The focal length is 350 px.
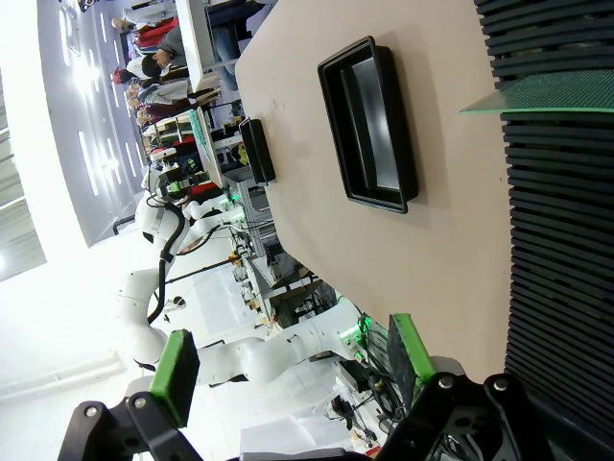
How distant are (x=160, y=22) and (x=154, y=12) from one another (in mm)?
393

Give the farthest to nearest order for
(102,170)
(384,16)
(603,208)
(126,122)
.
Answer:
1. (126,122)
2. (102,170)
3. (384,16)
4. (603,208)

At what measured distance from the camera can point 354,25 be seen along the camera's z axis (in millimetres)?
360

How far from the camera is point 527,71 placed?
0.578 ft

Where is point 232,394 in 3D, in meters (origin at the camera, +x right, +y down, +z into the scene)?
(-0.795, 1.648, 3.366)

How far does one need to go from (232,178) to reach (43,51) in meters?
3.126

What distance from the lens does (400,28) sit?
0.295 m

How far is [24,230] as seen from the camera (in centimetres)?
317.5

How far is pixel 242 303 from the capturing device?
2.737 meters

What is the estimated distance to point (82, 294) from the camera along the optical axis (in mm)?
3526

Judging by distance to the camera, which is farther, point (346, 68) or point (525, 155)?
point (346, 68)

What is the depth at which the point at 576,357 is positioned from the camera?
7.87 inches

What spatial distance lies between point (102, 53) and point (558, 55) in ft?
23.182

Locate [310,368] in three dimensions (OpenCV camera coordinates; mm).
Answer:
(25, 1431, 3644)

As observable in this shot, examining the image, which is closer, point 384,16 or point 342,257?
point 384,16

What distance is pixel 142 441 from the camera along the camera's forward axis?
8.4 cm

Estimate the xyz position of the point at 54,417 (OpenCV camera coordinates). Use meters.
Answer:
(-3.033, 2.143, 2.960)

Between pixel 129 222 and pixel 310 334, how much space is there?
3.990 m

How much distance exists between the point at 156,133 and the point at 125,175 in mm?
3210

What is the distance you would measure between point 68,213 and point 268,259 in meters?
2.453

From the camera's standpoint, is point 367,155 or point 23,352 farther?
point 23,352

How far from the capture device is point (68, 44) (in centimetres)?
366.2

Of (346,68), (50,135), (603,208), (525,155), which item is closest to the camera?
(603,208)
